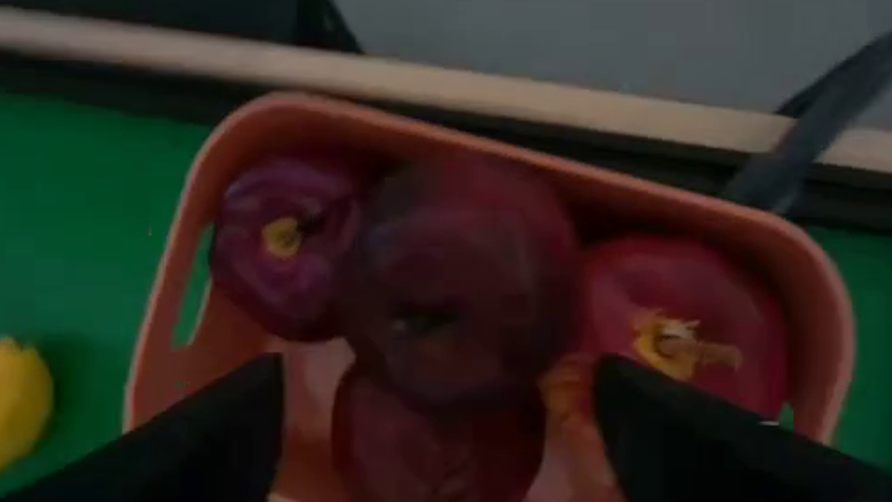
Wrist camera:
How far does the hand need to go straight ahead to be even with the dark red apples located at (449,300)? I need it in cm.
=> 4.9 cm.
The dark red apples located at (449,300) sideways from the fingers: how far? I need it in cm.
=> Around 0.5 cm right.
